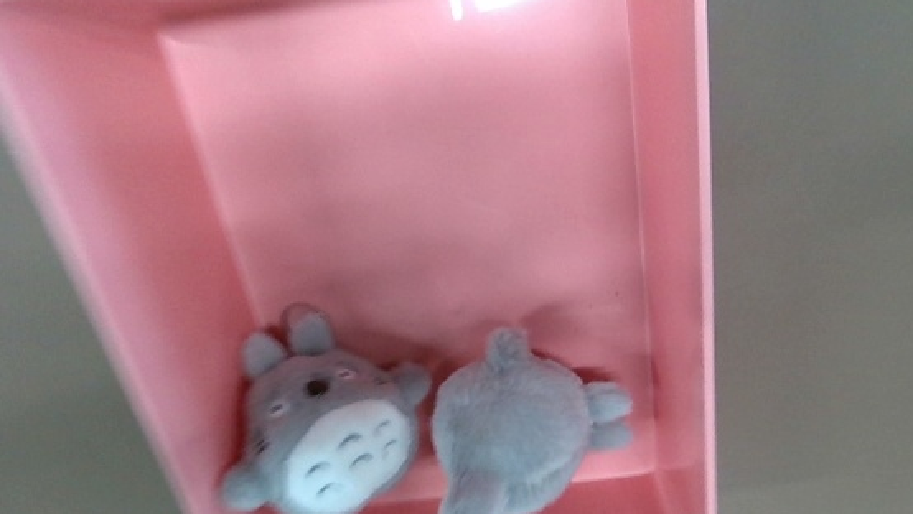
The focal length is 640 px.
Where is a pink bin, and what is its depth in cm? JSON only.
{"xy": [684, 200], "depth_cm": 26.0}
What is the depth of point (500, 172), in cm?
32.6
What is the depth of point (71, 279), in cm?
34.8
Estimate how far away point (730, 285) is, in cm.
35.6
